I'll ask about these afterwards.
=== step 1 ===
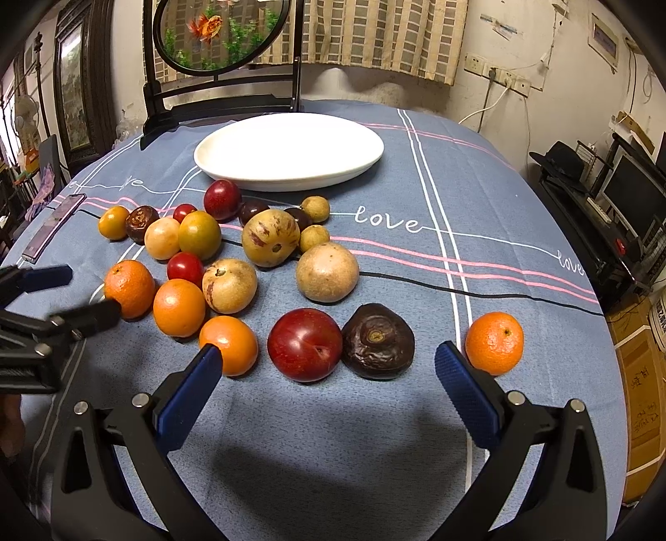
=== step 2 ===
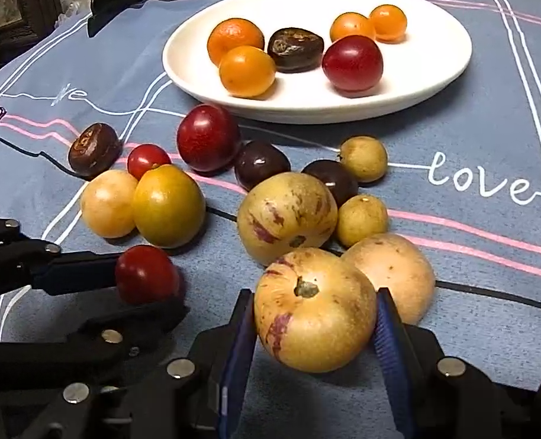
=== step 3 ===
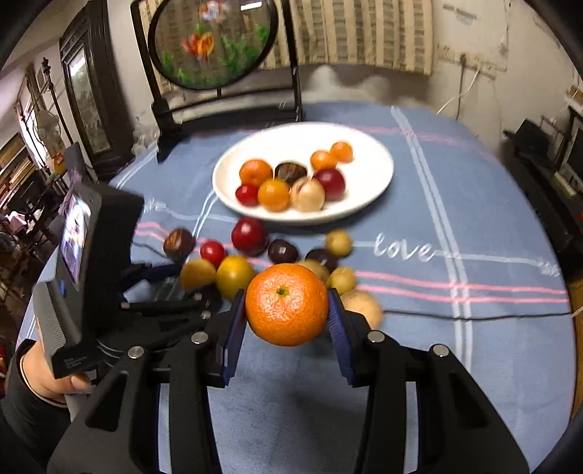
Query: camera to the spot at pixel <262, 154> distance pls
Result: About 14.4 inches.
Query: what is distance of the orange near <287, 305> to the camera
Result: About 3.8 inches.
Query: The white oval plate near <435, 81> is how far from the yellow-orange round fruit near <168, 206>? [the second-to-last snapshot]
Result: About 6.7 inches.
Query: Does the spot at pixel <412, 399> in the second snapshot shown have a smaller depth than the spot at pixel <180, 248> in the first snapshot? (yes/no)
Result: Yes.
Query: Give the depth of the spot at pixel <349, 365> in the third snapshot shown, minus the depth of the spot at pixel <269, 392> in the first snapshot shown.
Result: -2.7 inches.
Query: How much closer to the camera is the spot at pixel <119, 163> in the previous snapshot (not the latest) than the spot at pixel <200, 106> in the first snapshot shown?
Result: 7.0 inches.
